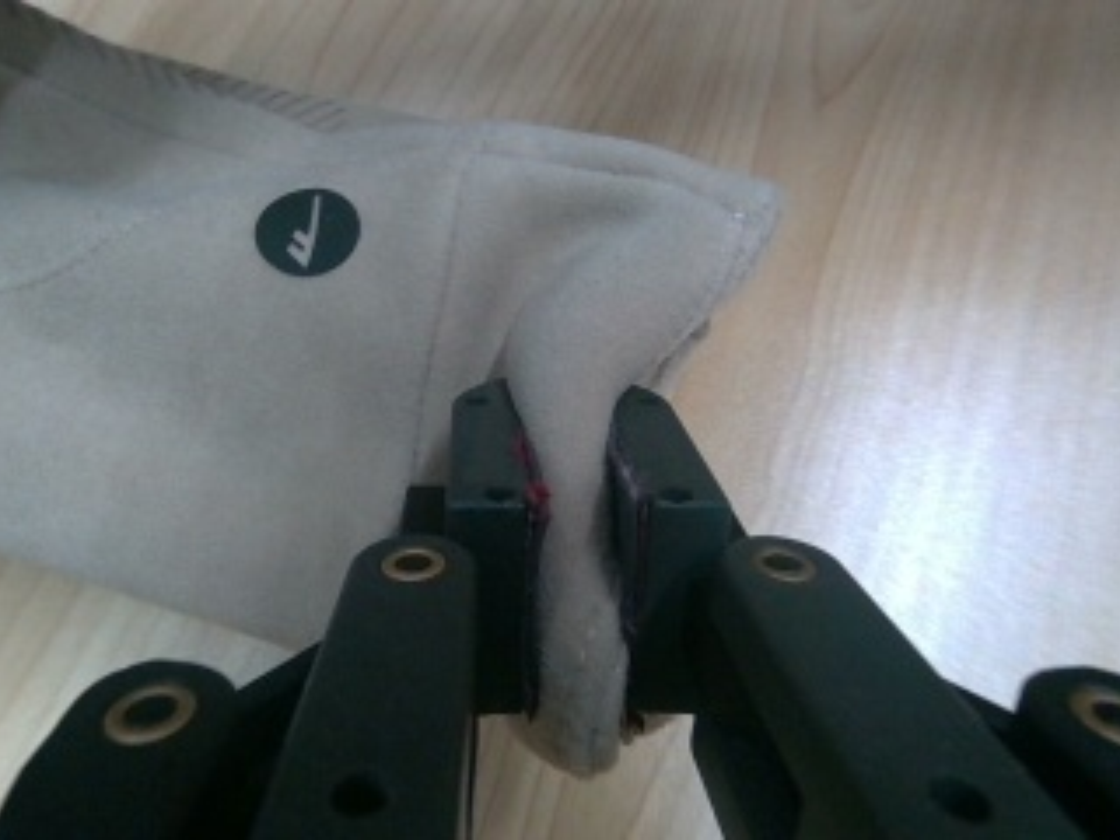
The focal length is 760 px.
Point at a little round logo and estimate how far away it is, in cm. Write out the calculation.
Pixel: (309, 218)
Edges: (257, 232), (358, 232)
Apparent size = 358 - 257 = 101 px
Real size ≈ 1.8 cm
Distance = focal length · real size / apparent size = 760 · 1.8 / 101 = 13.5 cm
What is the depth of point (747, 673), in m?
0.063
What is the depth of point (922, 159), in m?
0.167
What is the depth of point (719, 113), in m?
0.179
